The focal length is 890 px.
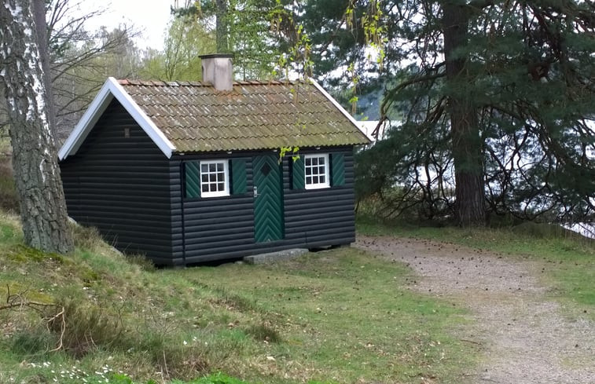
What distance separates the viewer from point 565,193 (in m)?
22.8

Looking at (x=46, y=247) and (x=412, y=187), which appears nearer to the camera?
(x=46, y=247)

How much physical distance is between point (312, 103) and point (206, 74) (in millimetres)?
2594

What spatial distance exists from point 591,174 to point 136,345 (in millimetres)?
17044

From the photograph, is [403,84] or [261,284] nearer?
[261,284]

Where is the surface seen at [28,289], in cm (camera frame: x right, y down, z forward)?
(-281, 102, 930)

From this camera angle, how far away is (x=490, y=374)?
9547 millimetres

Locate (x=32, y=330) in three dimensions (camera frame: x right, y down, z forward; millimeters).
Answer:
(-2278, 1190, 7660)

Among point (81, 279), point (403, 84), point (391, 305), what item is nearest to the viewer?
point (81, 279)

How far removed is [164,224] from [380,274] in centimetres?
437

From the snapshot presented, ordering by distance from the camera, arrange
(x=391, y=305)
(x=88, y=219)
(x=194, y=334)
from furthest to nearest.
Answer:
(x=88, y=219) → (x=391, y=305) → (x=194, y=334)

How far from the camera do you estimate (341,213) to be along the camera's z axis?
2039cm

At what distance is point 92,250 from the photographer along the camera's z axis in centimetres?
1412

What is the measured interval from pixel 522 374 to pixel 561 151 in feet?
46.8

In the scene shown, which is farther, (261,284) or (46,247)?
(261,284)

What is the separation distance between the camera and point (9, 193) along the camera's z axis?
78.6 feet

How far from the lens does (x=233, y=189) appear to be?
18328 millimetres

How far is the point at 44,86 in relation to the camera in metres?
12.0

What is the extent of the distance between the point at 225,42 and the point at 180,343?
2463 cm

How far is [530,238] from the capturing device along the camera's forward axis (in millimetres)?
22266

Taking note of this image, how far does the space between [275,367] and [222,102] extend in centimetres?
1149

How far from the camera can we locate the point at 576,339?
11297 mm

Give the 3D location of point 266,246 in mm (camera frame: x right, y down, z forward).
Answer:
(-653, 1156, 18984)
